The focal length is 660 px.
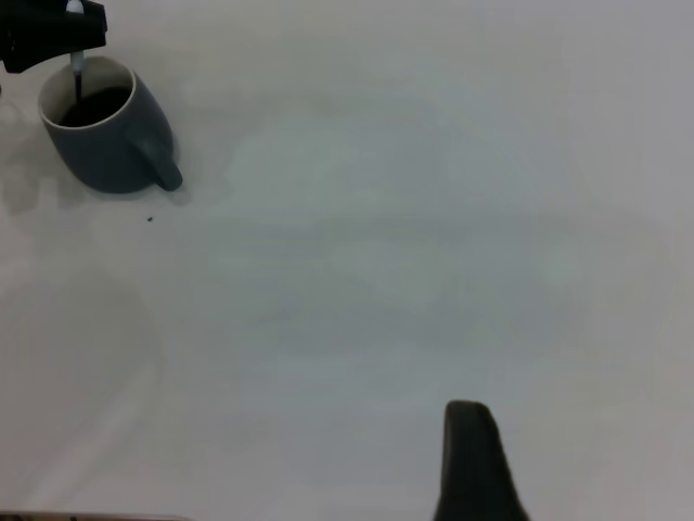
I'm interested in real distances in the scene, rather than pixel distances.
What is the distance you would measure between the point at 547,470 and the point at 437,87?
367mm

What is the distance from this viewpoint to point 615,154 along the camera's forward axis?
0.588 meters

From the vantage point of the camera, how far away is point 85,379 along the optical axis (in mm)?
515

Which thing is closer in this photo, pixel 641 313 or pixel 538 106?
pixel 641 313

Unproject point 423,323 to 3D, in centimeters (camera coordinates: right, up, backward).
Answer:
(6.5, -4.6, -51.9)

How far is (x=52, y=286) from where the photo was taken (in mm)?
559

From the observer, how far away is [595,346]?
1.645 ft

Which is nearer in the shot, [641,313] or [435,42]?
[641,313]

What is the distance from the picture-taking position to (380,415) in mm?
486

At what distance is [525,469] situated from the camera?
0.460 metres

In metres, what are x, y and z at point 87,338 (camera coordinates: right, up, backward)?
(-0.203, -0.058, -0.532)

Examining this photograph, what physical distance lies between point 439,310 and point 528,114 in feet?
0.729

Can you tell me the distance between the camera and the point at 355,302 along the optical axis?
0.532 metres

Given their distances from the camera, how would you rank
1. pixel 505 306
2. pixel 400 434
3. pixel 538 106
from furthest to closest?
pixel 538 106, pixel 505 306, pixel 400 434

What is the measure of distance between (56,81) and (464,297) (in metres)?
0.392

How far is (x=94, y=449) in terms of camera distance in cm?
48.7

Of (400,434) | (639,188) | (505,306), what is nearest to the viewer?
(400,434)

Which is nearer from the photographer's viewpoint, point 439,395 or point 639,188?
point 439,395

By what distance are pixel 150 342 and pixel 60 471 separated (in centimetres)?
11.1

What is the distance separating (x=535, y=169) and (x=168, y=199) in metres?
0.328

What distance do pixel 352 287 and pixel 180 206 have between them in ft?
0.577

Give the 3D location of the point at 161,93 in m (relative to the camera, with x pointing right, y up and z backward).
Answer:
(-0.179, 0.171, -0.659)

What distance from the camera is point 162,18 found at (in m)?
0.713
